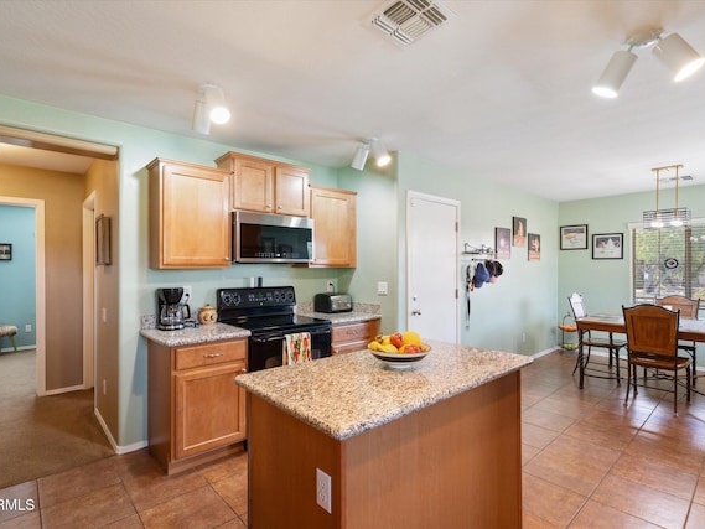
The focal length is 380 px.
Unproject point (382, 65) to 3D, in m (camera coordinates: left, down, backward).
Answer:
(-0.16, -1.07, -2.05)

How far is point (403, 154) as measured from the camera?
11.9ft

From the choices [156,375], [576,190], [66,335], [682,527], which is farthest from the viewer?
[576,190]

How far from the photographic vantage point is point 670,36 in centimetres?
166

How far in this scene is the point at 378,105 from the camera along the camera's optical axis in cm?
256

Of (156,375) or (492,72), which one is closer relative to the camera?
(492,72)

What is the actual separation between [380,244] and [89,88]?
253 centimetres

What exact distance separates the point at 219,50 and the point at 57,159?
285 cm

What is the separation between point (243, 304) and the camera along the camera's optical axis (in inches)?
129

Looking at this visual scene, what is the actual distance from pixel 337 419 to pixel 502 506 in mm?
1241

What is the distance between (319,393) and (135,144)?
250 cm

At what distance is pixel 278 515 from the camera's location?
1437 mm

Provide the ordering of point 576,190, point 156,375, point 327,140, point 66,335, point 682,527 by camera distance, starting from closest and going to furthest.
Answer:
1. point 682,527
2. point 156,375
3. point 327,140
4. point 66,335
5. point 576,190

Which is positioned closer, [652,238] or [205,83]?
[205,83]

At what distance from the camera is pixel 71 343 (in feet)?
13.7

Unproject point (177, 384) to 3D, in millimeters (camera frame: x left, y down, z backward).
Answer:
(1138, 782, -2443)

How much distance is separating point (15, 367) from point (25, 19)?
17.2 ft

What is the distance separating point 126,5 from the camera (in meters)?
1.55

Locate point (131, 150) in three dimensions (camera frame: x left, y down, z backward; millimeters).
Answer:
(1658, -855, -2811)

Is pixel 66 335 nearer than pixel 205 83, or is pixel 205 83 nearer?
pixel 205 83

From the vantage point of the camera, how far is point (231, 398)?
8.79 ft

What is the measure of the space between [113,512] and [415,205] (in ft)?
10.6

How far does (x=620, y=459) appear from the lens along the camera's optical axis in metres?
2.76
